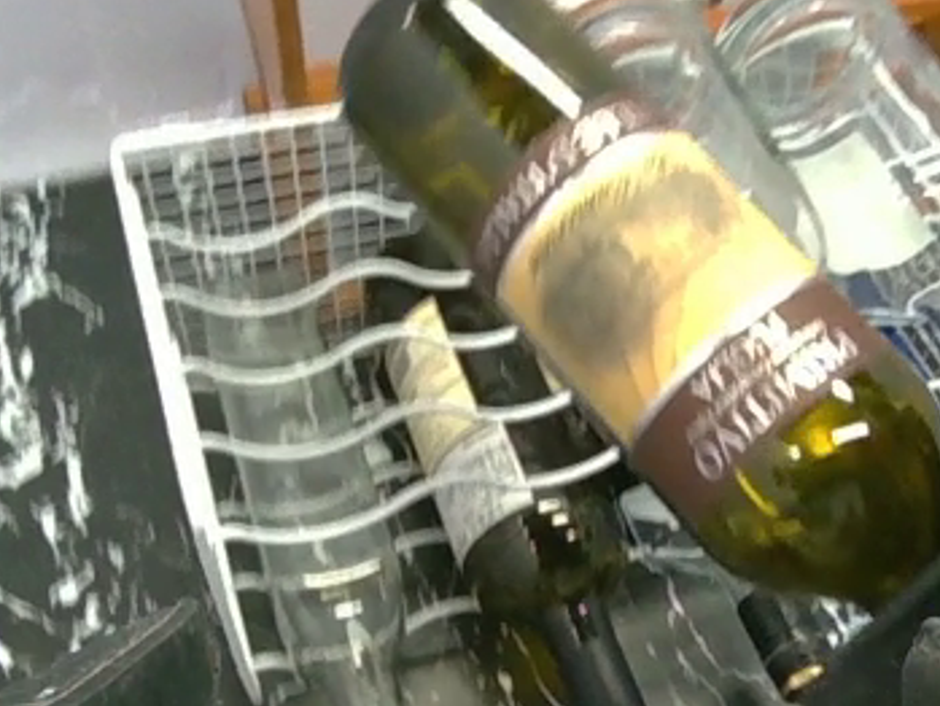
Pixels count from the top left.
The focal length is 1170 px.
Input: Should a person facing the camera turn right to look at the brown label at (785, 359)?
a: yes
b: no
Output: b: no
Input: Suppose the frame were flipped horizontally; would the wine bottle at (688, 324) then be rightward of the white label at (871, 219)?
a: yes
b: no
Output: a: yes
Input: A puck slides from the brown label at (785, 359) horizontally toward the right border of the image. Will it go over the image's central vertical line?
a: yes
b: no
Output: b: no
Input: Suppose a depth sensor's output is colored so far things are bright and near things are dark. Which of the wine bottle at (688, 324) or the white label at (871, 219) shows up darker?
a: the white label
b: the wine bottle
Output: b: the wine bottle
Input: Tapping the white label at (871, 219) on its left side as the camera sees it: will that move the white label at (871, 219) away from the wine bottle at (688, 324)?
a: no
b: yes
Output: b: yes
